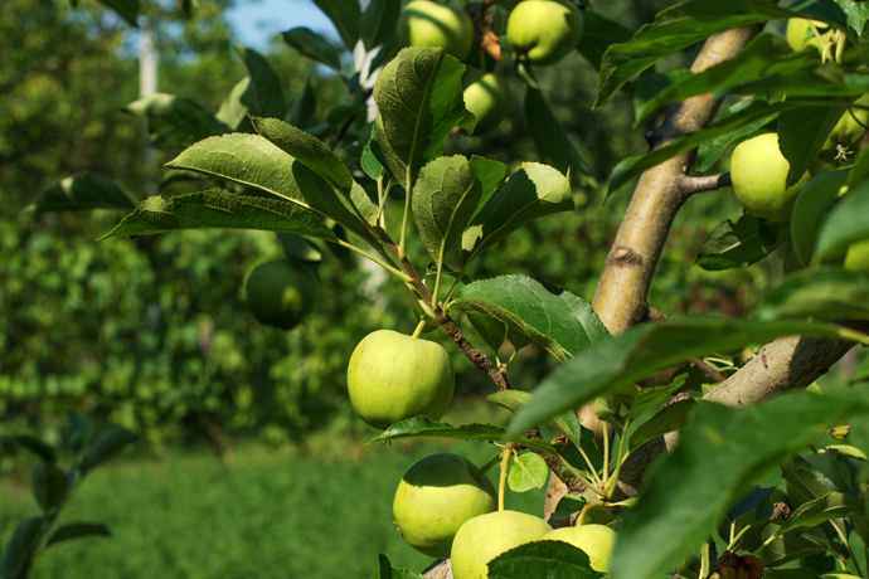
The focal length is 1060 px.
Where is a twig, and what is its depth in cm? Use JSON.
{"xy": [446, 319], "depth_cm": 64.0}
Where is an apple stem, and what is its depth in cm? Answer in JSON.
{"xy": [504, 475], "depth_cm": 63.4}
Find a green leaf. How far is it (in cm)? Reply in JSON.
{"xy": [649, 358], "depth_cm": 39.8}
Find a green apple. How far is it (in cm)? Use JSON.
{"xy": [398, 379], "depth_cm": 64.6}
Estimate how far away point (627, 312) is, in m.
0.788
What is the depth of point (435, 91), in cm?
60.5
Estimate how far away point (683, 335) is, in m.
0.397
